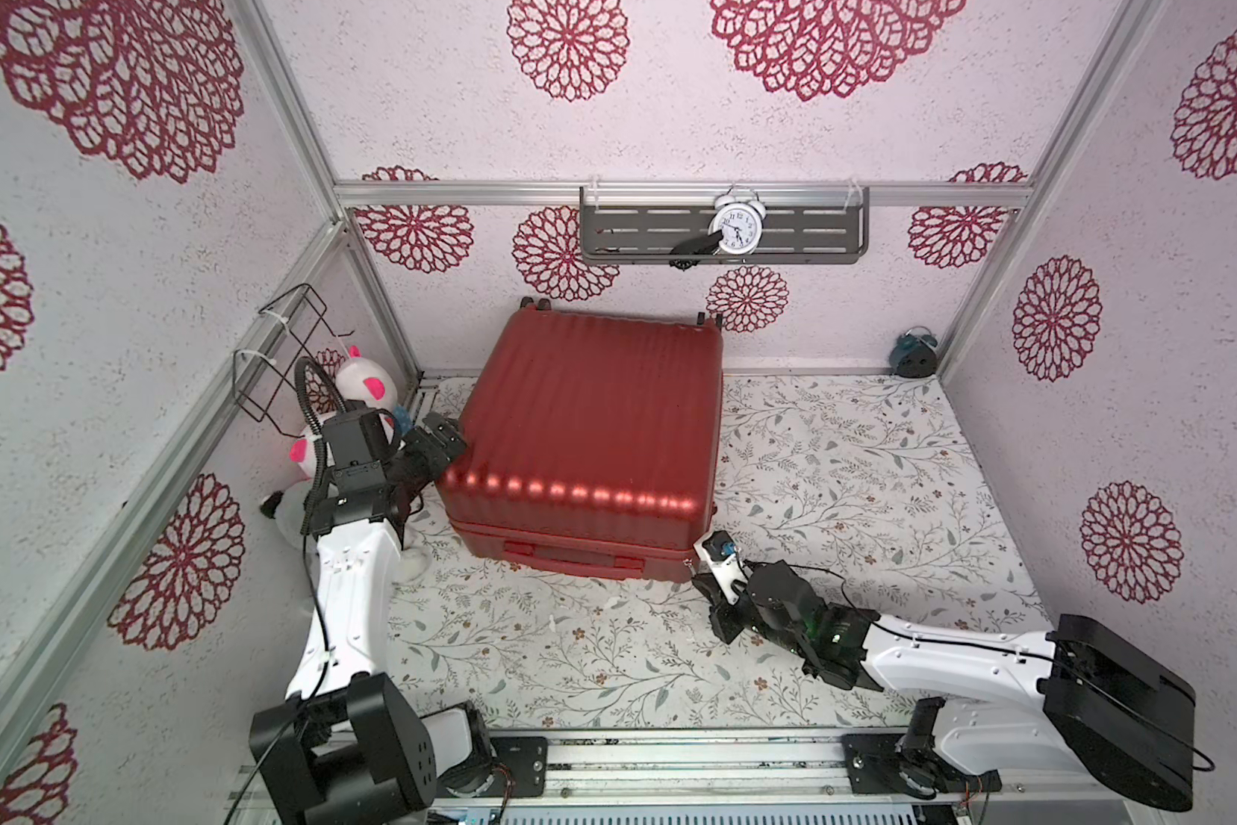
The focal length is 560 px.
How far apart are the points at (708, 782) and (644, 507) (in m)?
0.381
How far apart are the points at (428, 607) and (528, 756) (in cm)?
28.7
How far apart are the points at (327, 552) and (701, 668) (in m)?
0.556
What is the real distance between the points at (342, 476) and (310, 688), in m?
0.248
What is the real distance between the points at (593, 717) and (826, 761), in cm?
33.1
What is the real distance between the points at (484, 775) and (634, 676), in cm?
23.7
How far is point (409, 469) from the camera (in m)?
0.684
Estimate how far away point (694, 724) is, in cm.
79.5
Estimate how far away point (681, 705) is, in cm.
81.2
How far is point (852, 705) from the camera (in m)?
0.812
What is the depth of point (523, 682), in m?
0.829
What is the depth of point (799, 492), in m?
1.046
